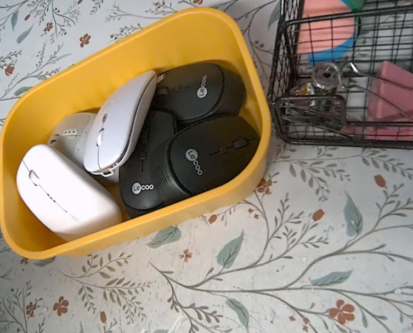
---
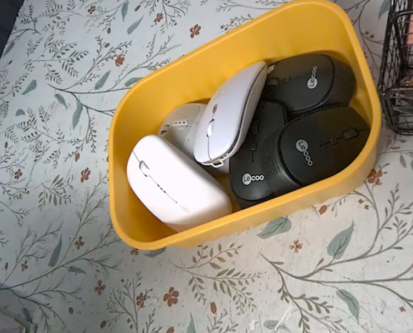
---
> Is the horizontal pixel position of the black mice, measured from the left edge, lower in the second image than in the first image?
no
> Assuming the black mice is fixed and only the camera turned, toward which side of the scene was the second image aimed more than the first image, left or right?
left
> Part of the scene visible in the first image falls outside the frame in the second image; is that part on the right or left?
right
